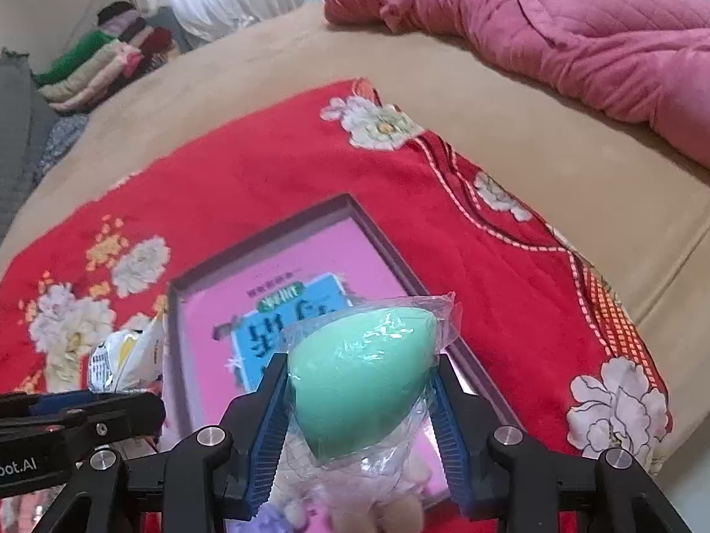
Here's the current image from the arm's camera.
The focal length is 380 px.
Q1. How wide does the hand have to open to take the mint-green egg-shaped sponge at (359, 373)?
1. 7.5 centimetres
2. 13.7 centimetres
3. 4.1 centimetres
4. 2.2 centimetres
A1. 3

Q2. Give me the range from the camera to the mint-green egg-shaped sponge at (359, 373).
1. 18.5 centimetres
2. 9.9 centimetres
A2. 2

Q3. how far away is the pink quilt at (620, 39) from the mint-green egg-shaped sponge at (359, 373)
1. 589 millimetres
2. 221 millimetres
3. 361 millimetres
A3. 1

